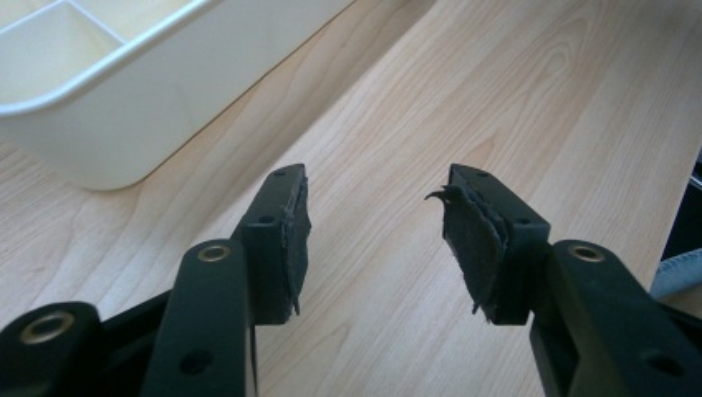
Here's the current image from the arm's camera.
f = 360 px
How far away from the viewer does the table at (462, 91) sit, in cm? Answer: About 23.5 cm.
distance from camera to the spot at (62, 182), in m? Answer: About 0.173 m.
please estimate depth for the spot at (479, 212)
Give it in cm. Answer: About 8.8 cm.
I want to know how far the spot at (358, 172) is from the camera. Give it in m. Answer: About 0.201 m.
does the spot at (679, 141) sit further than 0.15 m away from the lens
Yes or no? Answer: Yes.
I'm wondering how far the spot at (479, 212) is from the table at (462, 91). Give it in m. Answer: About 0.170 m.
